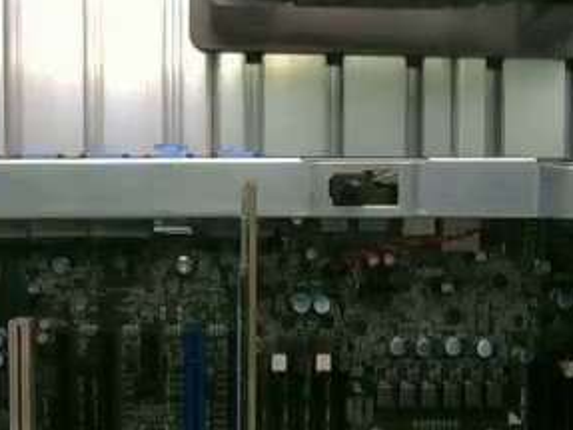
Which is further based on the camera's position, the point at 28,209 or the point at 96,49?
the point at 96,49

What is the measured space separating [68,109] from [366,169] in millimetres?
206

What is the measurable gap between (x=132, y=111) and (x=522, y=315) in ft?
0.698

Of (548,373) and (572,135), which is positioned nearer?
(548,373)

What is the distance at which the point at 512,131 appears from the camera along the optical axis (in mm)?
410

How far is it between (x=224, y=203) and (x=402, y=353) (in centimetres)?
17.9

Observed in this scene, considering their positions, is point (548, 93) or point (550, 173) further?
point (548, 93)

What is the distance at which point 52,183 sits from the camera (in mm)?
218

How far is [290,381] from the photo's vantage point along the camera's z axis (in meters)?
0.371

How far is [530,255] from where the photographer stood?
389 mm

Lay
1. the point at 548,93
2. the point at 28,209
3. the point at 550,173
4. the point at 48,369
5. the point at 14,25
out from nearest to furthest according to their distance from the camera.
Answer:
the point at 28,209 → the point at 550,173 → the point at 48,369 → the point at 14,25 → the point at 548,93

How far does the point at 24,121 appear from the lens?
38.2 cm

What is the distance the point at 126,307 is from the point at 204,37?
0.448ft

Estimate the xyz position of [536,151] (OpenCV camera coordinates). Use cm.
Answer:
(12.3, -3.1, 41.1)

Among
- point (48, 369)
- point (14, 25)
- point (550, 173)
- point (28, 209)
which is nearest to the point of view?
point (28, 209)

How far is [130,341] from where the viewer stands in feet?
1.203

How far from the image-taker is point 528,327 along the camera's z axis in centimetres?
38.7

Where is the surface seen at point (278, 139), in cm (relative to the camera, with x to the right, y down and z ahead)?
(-0.5, -3.7, 39.6)

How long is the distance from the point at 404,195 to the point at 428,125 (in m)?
0.183

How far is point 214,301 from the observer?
372mm

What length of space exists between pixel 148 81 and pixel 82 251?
91mm

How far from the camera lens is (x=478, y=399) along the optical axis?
0.376 meters

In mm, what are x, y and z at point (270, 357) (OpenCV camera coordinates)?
(-8, 68, 371)
